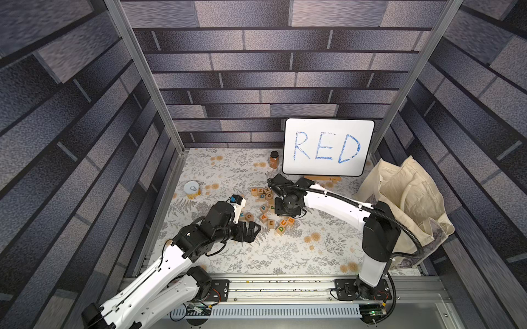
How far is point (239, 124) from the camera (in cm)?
114.2
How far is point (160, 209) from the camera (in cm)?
103.3
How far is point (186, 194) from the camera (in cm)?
98.6
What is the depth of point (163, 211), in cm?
99.2
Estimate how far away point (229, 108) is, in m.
1.07
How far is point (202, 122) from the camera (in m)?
1.12
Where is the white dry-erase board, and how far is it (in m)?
(311, 146), 0.980 m
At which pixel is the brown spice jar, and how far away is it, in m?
(274, 158), 1.081 m
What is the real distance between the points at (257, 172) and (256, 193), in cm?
14.8
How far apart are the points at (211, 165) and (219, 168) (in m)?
0.05
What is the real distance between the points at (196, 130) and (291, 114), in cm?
55.9
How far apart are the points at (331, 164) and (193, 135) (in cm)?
81.2
